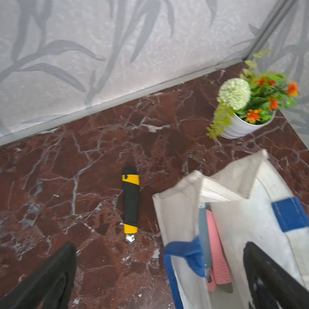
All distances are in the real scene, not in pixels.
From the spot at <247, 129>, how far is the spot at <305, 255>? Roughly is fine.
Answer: Approximately 0.27 m.
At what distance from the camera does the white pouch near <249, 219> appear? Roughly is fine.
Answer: Approximately 0.27 m.
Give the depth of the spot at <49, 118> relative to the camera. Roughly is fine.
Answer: Approximately 0.46 m.
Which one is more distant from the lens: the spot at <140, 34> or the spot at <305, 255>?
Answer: The spot at <140, 34>.
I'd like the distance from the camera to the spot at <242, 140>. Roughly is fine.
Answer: Approximately 0.52 m.
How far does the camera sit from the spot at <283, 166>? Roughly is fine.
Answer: Approximately 0.50 m.
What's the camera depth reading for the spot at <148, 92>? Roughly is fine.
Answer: Approximately 0.53 m.
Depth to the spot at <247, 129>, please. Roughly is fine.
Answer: Approximately 0.42 m.
